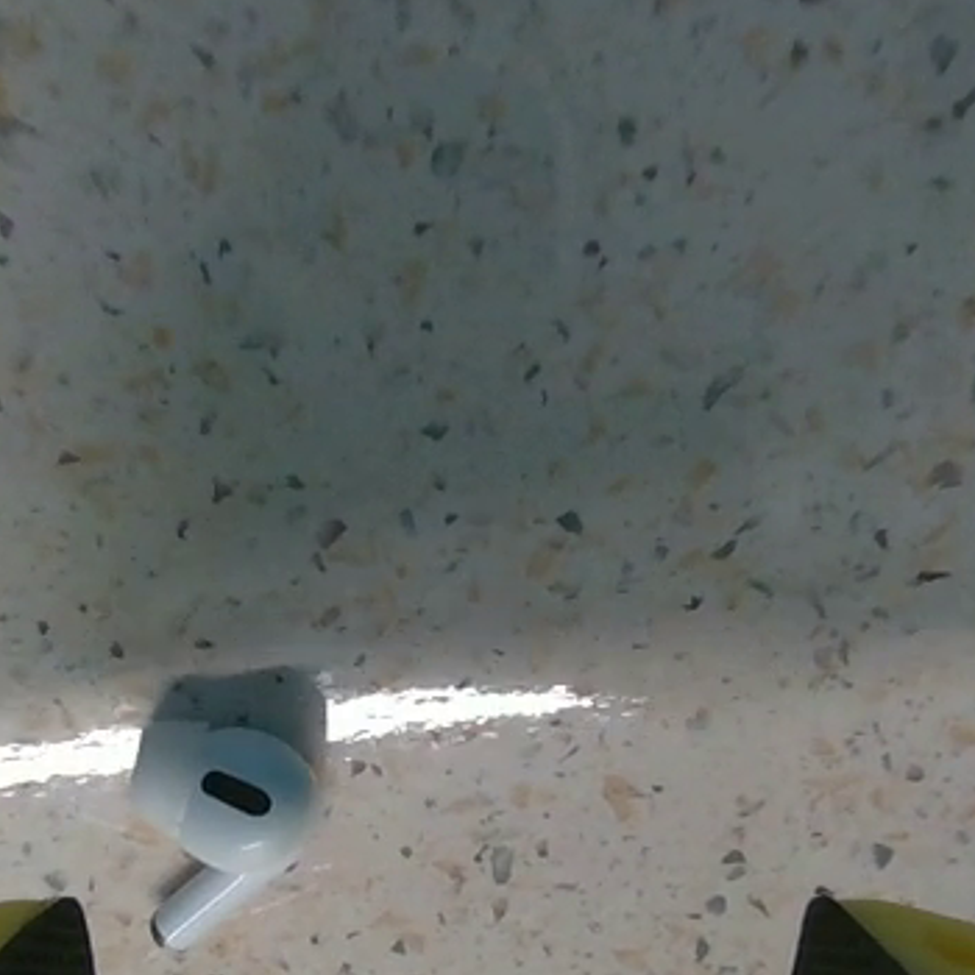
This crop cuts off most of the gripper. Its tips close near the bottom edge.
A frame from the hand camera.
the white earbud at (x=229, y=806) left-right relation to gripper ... Left.
